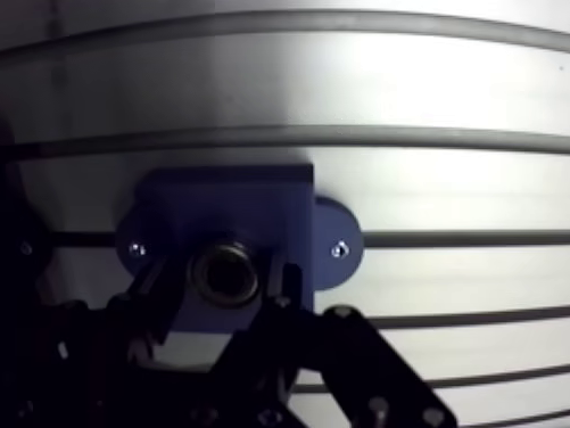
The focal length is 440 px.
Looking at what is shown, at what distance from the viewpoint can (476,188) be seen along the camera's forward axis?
19.1cm

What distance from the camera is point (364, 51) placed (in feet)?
0.558

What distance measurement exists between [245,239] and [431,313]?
111mm

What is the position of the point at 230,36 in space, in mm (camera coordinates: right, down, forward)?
(-23, -74, 170)

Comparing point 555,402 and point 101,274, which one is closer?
point 101,274

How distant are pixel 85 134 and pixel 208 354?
0.137m

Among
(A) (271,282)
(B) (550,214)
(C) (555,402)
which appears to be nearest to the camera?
(A) (271,282)

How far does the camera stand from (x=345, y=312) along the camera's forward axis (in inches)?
4.93

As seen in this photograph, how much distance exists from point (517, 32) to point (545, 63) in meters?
0.019

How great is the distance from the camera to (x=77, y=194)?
20.4 centimetres

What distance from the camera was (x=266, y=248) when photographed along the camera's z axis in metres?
0.183

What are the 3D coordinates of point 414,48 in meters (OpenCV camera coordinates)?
(0.054, -0.070, 0.168)

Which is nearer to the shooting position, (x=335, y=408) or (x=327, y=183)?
(x=327, y=183)

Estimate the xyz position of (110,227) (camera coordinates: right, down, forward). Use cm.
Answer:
(-8.9, 0.6, 21.0)

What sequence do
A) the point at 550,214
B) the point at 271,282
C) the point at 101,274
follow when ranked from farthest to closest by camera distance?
the point at 101,274 → the point at 550,214 → the point at 271,282

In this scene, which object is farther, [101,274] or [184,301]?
[101,274]

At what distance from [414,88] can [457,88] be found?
0.065 ft

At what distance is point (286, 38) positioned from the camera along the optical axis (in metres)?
0.169

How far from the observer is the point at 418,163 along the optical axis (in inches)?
7.41

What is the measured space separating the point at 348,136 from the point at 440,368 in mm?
148

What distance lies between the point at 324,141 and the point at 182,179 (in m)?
0.064

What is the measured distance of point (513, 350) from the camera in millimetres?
228

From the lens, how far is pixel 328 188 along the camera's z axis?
195 mm
